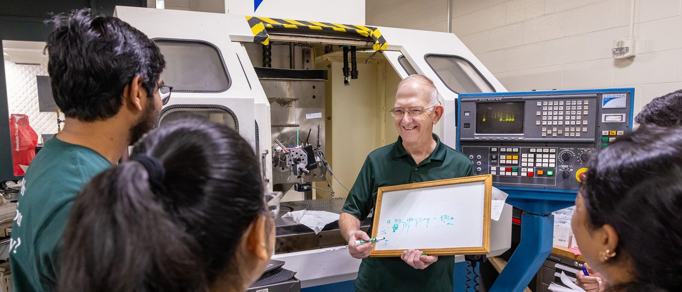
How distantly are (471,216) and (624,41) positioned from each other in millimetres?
1485

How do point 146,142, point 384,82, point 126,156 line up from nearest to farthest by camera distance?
1. point 146,142
2. point 126,156
3. point 384,82

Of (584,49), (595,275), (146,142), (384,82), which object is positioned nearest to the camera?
(146,142)

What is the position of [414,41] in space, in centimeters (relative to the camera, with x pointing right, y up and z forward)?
(37, 53, 209)

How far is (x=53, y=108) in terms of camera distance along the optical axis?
3246mm

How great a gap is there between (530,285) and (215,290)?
93.8 inches

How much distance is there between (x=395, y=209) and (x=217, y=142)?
3.22ft

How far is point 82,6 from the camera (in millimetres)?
3217

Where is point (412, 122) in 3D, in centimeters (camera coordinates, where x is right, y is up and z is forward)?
(26, 8, 147)

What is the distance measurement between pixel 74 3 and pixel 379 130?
2.58m

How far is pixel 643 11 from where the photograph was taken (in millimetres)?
2059

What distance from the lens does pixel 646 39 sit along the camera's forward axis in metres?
2.05

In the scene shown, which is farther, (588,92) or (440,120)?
(440,120)

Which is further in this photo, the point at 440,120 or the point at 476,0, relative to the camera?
the point at 476,0

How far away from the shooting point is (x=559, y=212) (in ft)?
7.45

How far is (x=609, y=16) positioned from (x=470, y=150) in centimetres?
122

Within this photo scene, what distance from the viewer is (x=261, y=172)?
2.21 ft

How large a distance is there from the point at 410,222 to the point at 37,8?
3.34 meters

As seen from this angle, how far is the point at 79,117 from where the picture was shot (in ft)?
2.71

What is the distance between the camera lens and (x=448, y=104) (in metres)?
1.87

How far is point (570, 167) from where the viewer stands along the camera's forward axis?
61.6 inches

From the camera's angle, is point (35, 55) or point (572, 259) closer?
point (572, 259)

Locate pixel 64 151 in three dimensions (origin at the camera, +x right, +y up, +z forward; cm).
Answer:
(-52, -1, 77)
